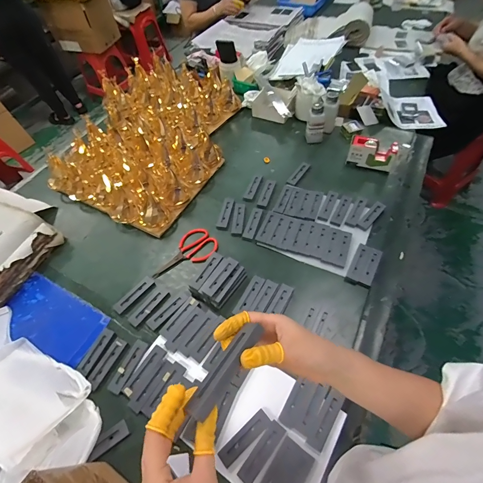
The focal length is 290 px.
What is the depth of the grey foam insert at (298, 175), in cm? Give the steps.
Edges: (307, 163), (289, 185)
Physical size ≈ 8.9 cm
Size in the image = √((307 − 289)² + (185 − 163)²) = 28 px
Depth = focal length × physical size ÷ size in the image = 290 × 8.9 ÷ 28 = 92.2 cm
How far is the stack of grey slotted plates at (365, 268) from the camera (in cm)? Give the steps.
Edges: (370, 247), (356, 284)
Physical size ≈ 9.9 cm
Size in the image = √((370 − 356)² + (284 − 247)²) = 40 px
Depth = focal length × physical size ÷ size in the image = 290 × 9.9 ÷ 40 = 71.8 cm
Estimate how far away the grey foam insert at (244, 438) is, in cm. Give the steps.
Edges: (266, 415), (221, 461)
Physical size ≈ 12.0 cm
Size in the image = √((266 − 221)² + (461 − 415)²) = 64 px
Depth = focal length × physical size ÷ size in the image = 290 × 12.0 ÷ 64 = 54.4 cm
